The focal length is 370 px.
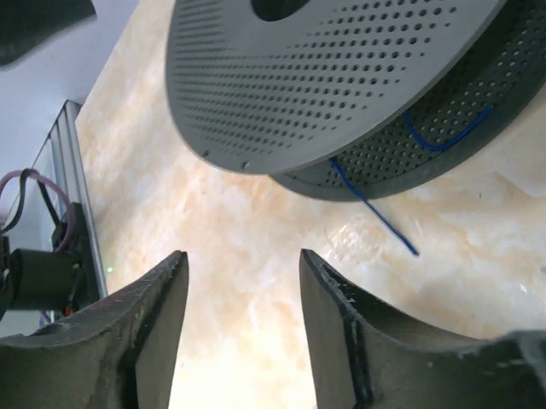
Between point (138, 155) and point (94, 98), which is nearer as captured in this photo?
point (138, 155)

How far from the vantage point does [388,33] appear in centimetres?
12.6

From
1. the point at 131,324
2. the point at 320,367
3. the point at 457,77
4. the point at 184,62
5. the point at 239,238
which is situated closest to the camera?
the point at 131,324

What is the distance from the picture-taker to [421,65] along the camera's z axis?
11.7 centimetres

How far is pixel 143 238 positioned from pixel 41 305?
0.13 metres

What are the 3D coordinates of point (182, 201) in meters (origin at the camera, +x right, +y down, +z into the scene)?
(-0.075, -0.002, 0.304)

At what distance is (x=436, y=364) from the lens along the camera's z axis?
0.146ft

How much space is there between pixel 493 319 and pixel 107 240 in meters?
0.35

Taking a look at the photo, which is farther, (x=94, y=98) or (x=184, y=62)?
(x=94, y=98)

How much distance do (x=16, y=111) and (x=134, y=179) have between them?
319 millimetres

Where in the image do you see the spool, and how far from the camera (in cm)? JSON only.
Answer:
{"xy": [317, 77], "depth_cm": 14.4}

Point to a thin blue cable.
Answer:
(369, 205)

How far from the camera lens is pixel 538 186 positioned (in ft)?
0.49

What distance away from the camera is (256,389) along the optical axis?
21.7cm

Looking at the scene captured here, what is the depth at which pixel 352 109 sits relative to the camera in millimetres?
130

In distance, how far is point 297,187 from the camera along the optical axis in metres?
0.23

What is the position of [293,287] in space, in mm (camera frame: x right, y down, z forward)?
(11, 48, 215)

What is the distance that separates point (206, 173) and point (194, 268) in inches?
2.96

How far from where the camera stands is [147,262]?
0.32m
